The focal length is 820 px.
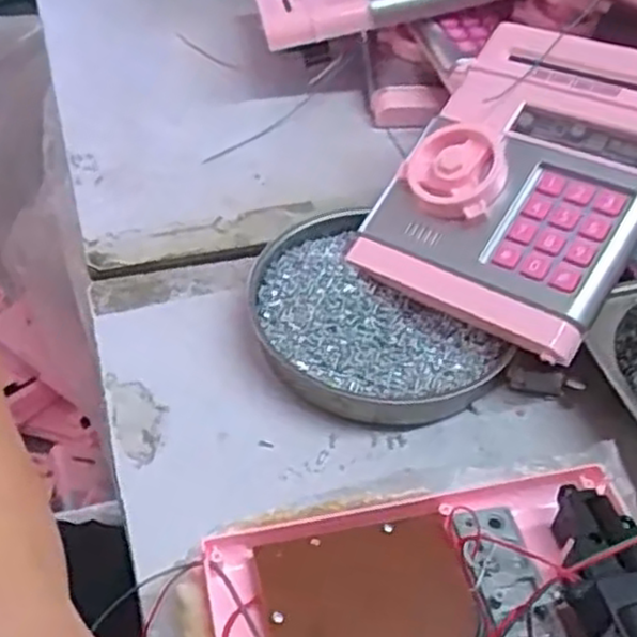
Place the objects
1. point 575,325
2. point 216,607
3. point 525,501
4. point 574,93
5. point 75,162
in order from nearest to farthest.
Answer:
point 216,607, point 525,501, point 575,325, point 574,93, point 75,162

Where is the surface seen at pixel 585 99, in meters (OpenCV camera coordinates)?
(0.134, -0.109, 0.416)

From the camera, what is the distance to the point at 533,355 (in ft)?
1.259

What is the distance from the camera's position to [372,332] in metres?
0.411

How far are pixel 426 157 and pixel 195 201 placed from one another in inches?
5.78

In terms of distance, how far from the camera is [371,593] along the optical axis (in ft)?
0.947

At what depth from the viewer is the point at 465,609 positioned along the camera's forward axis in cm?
28.2

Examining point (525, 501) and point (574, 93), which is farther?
point (574, 93)

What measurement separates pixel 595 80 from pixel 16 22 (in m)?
0.965

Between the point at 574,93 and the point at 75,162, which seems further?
the point at 75,162

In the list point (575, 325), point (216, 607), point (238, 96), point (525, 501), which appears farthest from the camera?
point (238, 96)

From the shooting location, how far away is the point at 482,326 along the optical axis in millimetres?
393

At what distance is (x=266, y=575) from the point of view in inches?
11.47

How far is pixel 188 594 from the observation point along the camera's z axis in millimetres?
286

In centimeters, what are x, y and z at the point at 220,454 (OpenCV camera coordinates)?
(-4.5, 6.3, 37.8)

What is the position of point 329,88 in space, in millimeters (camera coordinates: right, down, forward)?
(8, -163, 593)

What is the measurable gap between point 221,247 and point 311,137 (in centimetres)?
11.9

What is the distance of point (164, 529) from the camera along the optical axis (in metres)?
0.348

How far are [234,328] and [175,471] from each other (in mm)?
92

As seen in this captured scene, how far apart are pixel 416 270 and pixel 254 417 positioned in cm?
10.7

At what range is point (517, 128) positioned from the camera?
42.4cm

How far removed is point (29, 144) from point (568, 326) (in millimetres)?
1054
